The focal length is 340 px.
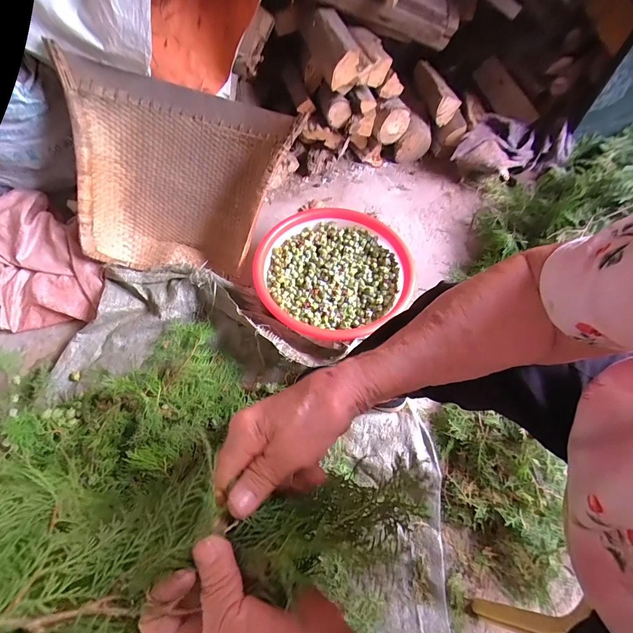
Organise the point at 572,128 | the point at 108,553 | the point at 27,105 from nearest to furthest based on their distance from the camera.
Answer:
the point at 108,553
the point at 27,105
the point at 572,128

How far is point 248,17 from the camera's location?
2.236 ft

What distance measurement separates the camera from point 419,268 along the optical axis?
0.905 m

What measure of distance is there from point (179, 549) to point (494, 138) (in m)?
1.231

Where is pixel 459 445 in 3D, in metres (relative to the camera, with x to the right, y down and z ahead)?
(0.287, 0.259, 0.679)

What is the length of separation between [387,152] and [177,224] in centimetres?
68.3

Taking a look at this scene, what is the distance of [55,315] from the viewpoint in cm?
77.9

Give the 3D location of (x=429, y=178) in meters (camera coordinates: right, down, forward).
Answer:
(0.370, -0.452, 1.104)

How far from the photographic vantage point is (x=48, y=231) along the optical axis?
0.798m

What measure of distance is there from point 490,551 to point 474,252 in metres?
0.689

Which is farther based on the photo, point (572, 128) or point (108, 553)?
point (572, 128)

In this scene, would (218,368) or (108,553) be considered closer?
(108,553)

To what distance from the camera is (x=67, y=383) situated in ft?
2.348

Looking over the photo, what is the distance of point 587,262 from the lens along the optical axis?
0.242 m

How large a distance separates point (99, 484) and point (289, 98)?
1.018 m

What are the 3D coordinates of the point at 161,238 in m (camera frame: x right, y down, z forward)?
(-0.409, -0.206, 0.891)

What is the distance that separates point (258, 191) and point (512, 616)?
34.20 inches

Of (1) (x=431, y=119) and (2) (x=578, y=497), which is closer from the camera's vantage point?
(2) (x=578, y=497)

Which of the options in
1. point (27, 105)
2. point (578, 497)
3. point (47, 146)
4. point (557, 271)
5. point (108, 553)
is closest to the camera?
point (108, 553)

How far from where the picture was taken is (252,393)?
70.4 cm

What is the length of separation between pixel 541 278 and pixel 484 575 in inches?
23.41

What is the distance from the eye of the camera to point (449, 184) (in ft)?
3.491

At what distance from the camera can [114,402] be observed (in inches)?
27.17
